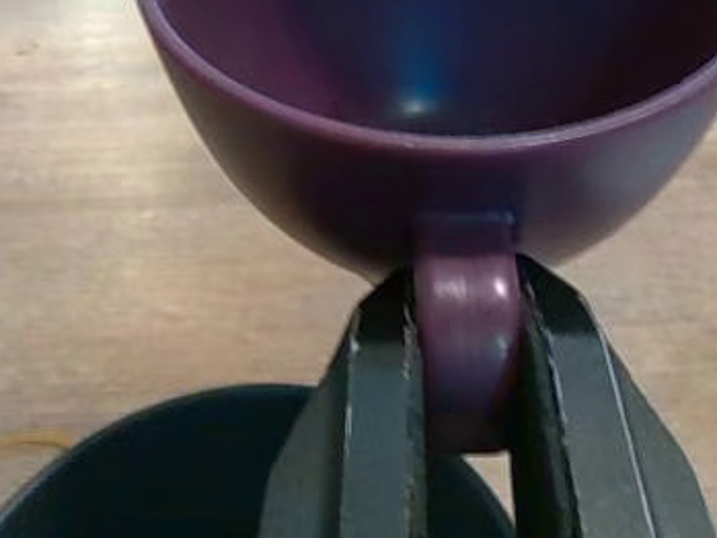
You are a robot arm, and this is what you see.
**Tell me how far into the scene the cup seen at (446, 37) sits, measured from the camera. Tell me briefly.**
The depth is 16.5 centimeters.

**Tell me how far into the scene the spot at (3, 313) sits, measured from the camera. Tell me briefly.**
The depth is 27.1 centimeters.

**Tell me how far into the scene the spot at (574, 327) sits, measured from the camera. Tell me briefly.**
The depth is 8.7 centimeters.

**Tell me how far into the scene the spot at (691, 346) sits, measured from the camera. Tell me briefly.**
The depth is 25.0 centimeters.

